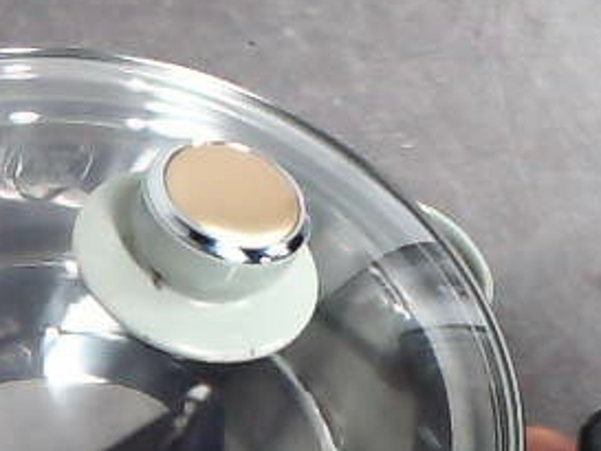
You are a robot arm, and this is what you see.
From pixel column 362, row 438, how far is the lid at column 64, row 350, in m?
0.119 m

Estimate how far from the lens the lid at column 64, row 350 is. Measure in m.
0.402 m

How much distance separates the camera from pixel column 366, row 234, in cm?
38.6 cm

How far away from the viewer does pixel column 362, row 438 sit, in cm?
39.0 cm

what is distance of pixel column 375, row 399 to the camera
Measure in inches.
15.2 in

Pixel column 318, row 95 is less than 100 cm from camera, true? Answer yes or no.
yes

